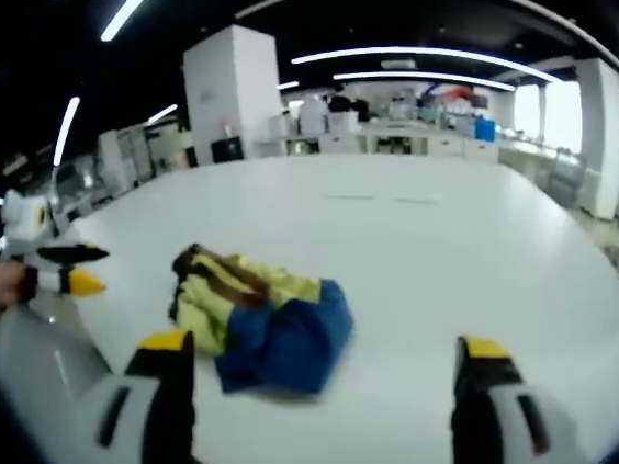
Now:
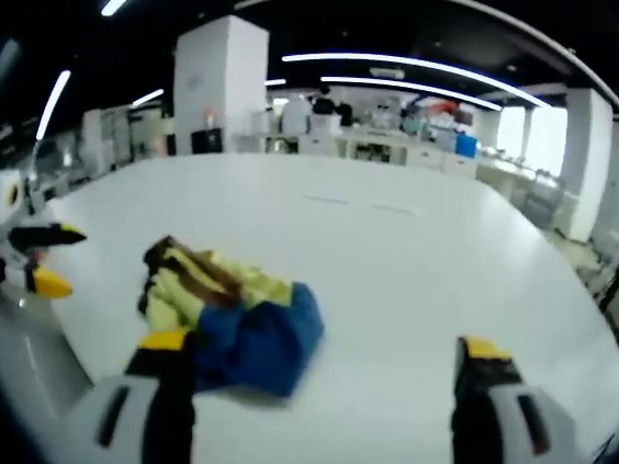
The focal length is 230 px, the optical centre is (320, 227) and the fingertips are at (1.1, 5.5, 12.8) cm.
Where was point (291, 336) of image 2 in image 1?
[320, 332]
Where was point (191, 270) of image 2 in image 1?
[219, 274]
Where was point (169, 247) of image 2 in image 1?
[196, 254]
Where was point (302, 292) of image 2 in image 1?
[330, 288]
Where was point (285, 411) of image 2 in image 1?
[315, 408]
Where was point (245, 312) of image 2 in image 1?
[273, 311]
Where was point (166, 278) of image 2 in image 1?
[195, 283]
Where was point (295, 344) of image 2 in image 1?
[325, 340]
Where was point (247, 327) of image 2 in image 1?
[275, 326]
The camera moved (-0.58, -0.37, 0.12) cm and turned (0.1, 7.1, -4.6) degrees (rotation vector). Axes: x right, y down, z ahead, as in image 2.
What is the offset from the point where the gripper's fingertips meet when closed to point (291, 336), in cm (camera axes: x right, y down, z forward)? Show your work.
Same point in image 1: (320, 332)
Lens distortion: small
With the camera's turn undone = (320, 332) rotated by (-0.1, -7.1, 4.6) degrees = (283, 332)
Shift in x = 283 - 291 = -8 px, too small to triangulate
Estimated depth ≈ 18.7 cm
Right of the camera ≈ -2.6 cm
Down from the camera ≈ 9.7 cm
Offset = (right, down, depth) - fingertips = (-2.6, 9.7, 18.7) - (1.1, 5.5, 12.8) = (-3.7, 4.2, 5.9) cm
Is that point where the fingertips would close? no
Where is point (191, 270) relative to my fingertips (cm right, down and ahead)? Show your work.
Same point in image 1: (219, 274)
Lens distortion: too large to triangulate
Estimated depth ≈ 21.7 cm
Right of the camera ≈ -13.8 cm
Down from the camera ≈ 4.6 cm
Offset = (right, down, depth) - fingertips = (-13.8, 4.6, 21.7) - (1.1, 5.5, 12.8) = (-14.9, -0.9, 8.9) cm
Is that point where the fingertips would close? no
